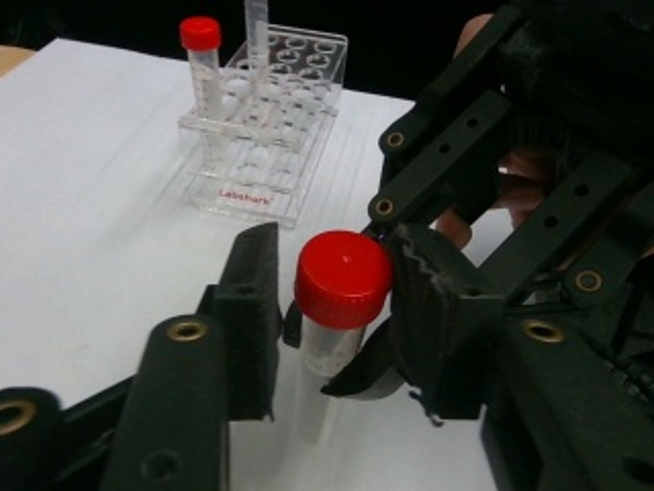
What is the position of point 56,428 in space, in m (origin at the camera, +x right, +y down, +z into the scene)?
(-0.035, 0.023, 0.054)

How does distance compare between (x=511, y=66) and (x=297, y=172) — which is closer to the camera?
(x=511, y=66)

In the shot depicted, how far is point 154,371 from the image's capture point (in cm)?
5.9

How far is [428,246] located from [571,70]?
0.072 meters

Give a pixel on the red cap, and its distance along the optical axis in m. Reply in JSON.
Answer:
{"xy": [344, 279], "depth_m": 0.098}

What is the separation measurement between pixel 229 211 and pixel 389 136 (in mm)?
199

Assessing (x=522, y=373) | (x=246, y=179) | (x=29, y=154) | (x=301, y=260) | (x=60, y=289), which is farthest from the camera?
(x=29, y=154)

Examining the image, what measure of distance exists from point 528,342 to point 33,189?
0.358 metres

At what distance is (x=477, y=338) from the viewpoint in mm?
73

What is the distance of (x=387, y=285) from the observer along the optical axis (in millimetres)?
98

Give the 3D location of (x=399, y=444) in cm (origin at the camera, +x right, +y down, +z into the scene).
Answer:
(3.6, 10.0, 22.4)

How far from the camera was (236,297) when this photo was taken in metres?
0.072

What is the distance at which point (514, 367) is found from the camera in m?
0.066

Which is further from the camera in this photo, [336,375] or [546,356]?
[336,375]

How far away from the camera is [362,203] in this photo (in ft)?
1.122

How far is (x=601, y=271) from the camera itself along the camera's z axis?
10.4cm

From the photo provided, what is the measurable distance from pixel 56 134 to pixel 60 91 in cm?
7.3

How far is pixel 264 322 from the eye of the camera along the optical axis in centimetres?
7.4
